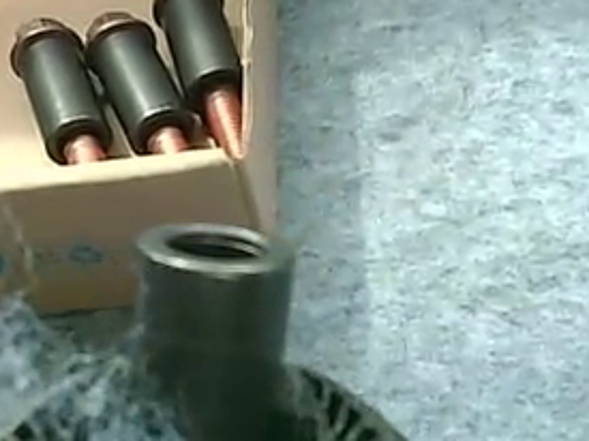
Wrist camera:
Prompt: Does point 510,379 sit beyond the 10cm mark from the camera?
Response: Yes

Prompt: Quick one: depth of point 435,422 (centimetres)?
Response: 20.5

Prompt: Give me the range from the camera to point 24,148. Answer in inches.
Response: 10.5

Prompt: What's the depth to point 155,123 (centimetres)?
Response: 24.4

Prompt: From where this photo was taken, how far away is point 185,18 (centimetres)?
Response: 26.1

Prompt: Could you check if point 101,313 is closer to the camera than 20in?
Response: Yes

